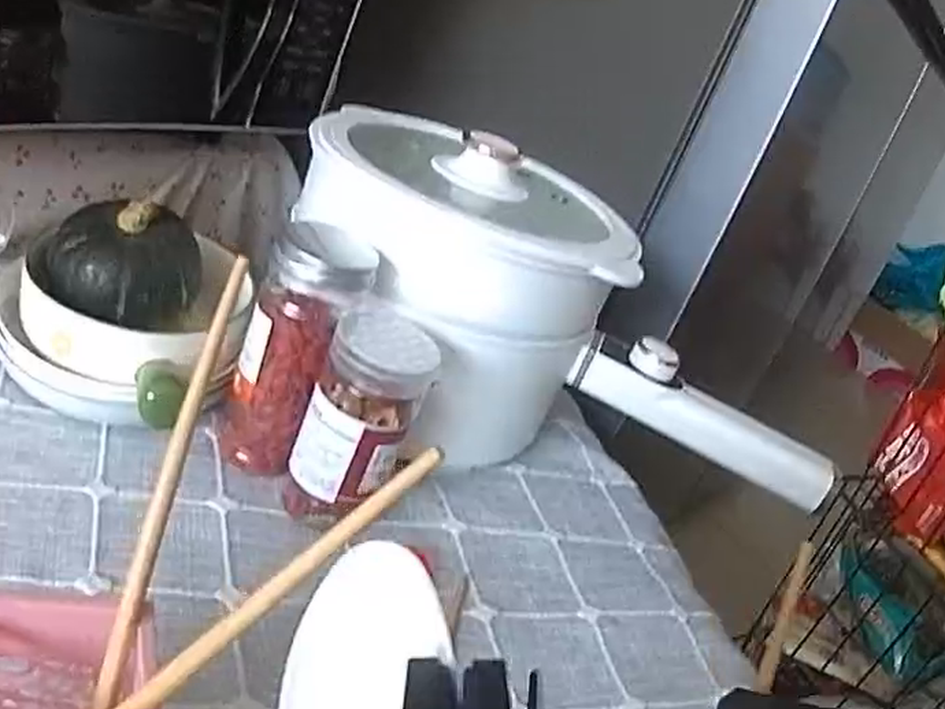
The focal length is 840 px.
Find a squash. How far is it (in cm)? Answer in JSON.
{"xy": [121, 264], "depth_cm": 44.6}
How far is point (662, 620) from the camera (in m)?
0.524
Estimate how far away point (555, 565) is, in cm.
53.5
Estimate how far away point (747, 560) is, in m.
1.245
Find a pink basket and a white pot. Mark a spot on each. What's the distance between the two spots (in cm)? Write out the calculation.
Pink basket: at (7, 672), depth: about 26.4 cm
White pot: at (501, 258), depth: about 46.0 cm
Offset across the image: about 26.6 cm
Depth offset = 46.0 - 26.4 = 19.6 cm
Total distance = sqrt(offset across the image^2 + depth offset^2) = sqrt(26.6^2 + 19.6^2) = 33.0 cm
